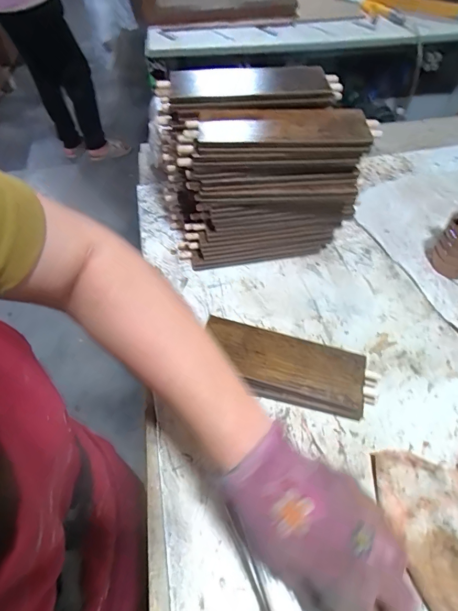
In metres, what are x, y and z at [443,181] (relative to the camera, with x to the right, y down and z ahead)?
(0.364, -0.211, 0.625)

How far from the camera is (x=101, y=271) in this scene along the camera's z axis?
0.260 meters

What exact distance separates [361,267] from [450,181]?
0.258 meters

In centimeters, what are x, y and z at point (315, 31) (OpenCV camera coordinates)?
(28.0, -89.3, 119.7)

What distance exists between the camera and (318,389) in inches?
15.21

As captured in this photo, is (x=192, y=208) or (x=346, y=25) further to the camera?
(x=346, y=25)

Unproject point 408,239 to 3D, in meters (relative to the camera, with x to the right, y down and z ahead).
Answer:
(0.268, -0.099, 0.549)

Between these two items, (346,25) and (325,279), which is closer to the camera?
(325,279)

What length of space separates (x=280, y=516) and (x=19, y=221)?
0.243 m

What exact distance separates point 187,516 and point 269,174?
365mm

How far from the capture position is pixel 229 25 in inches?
47.25

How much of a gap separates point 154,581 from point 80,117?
109.18 inches

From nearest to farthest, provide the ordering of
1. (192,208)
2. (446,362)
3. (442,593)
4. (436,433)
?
1. (442,593)
2. (436,433)
3. (446,362)
4. (192,208)

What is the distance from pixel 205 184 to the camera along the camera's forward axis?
1.402 ft

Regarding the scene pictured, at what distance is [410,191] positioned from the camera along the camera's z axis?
2.042ft

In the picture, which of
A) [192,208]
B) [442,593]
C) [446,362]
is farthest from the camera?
[192,208]

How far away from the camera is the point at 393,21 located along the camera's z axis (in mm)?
1264

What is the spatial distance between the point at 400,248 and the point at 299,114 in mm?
253

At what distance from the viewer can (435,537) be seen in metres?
0.317

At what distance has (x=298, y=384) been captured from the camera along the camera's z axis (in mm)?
388

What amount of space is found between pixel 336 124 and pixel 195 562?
45.3 centimetres

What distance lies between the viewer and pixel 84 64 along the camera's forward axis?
2291mm

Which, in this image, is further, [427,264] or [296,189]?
[427,264]
